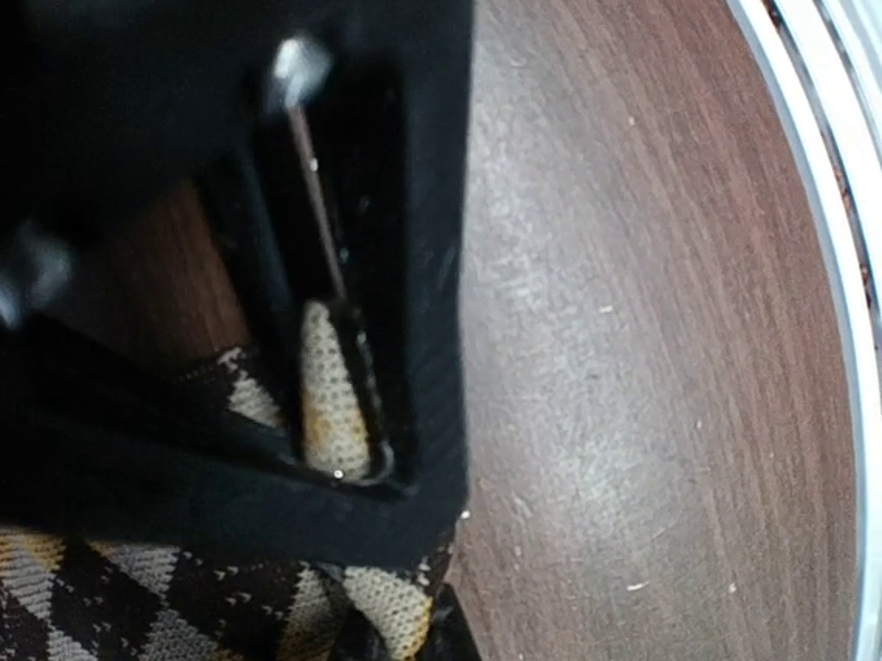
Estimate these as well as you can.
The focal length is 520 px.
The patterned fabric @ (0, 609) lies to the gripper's left.
